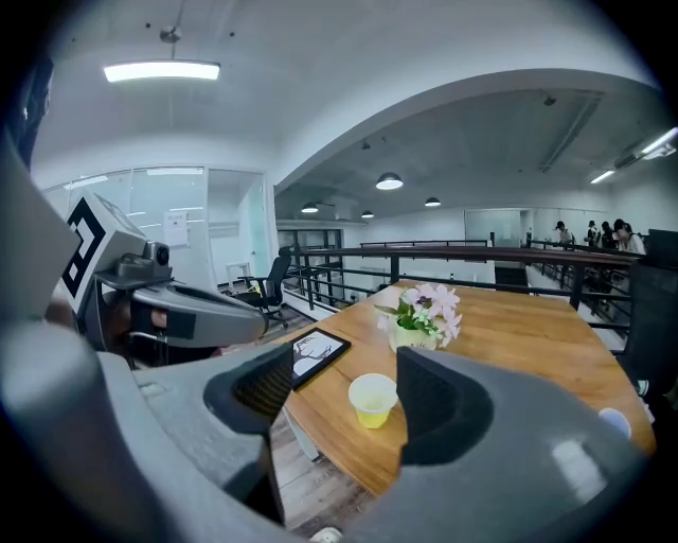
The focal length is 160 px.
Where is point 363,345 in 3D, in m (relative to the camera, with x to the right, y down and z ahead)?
(0.063, 0.226, 0.441)

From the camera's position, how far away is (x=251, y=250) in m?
3.163

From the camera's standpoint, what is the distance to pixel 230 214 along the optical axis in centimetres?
369.5

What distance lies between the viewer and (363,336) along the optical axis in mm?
484

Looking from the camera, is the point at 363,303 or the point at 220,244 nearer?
the point at 363,303

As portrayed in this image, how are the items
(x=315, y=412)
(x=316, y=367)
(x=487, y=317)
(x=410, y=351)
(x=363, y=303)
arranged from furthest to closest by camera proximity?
1. (x=363, y=303)
2. (x=487, y=317)
3. (x=316, y=367)
4. (x=315, y=412)
5. (x=410, y=351)

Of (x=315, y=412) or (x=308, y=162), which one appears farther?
(x=308, y=162)

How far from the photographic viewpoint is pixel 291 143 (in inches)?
80.64

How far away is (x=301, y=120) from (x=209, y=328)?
286.3 cm

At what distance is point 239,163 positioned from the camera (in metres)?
2.025

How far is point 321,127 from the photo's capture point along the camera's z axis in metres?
1.535

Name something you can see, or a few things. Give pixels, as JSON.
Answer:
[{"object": "yellow cup", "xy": [374, 399]}]

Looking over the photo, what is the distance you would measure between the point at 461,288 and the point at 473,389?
0.989 meters

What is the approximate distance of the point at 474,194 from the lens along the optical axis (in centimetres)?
396.5

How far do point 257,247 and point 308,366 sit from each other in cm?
303.1

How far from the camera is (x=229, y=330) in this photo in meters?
0.100

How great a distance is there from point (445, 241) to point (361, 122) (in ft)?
17.052

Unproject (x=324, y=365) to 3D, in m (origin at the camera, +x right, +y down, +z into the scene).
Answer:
(-0.044, 0.241, 0.361)
